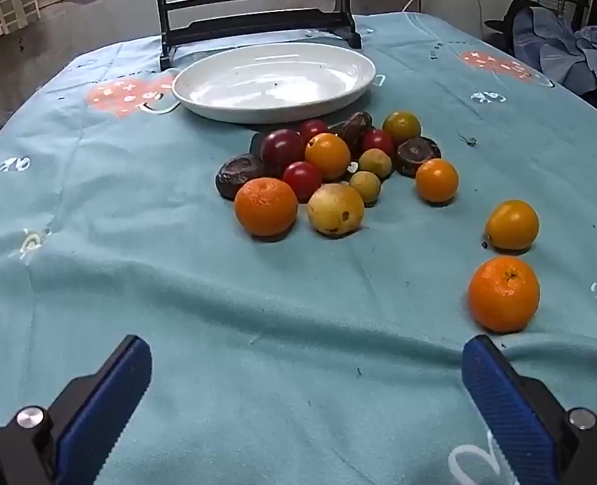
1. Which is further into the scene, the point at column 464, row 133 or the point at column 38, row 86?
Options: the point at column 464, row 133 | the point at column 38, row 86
the point at column 38, row 86
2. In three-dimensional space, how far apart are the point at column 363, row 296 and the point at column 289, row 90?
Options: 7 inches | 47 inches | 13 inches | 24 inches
13 inches
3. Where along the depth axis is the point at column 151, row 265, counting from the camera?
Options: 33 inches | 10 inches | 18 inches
10 inches
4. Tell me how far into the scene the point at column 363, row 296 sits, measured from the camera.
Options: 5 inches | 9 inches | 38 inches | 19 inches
9 inches
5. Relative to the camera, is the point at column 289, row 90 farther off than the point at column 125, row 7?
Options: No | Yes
No
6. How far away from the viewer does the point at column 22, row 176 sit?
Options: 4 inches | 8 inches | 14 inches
14 inches
